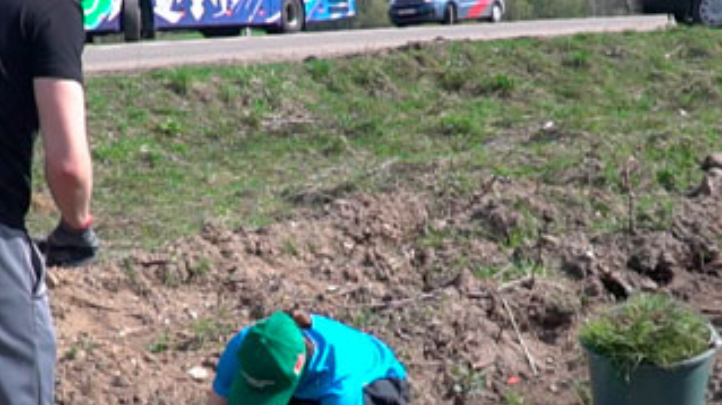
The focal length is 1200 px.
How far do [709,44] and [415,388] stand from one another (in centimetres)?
1031

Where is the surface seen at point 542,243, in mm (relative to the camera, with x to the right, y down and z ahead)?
(1044, 240, 7000)

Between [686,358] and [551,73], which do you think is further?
[551,73]

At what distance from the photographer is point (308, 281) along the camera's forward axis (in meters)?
6.52

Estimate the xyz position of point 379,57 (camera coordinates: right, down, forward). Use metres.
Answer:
(0.18, -1.49, 12.58)

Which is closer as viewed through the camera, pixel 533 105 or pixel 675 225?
pixel 675 225

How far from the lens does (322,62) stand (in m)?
12.1

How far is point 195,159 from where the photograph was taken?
9.23 metres

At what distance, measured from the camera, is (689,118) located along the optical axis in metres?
10.8

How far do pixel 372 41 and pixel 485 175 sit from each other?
959 centimetres

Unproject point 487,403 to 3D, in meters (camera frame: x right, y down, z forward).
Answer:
(0.56, 0.89, 5.27)

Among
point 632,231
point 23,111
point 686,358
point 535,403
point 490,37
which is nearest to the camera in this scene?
point 23,111

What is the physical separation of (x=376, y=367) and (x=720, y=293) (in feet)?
10.6

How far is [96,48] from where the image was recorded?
1578cm

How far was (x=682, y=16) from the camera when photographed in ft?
56.9

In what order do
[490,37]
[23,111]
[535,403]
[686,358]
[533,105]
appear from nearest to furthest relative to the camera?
[23,111] → [686,358] → [535,403] → [533,105] → [490,37]

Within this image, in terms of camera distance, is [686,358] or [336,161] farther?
[336,161]

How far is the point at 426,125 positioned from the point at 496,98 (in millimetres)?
2038

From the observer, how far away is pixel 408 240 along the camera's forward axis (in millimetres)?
7151

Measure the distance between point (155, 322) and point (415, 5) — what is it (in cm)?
2209

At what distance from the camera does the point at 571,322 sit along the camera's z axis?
20.6 ft

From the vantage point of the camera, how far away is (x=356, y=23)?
53.1 meters

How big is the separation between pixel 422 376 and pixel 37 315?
8.72 feet
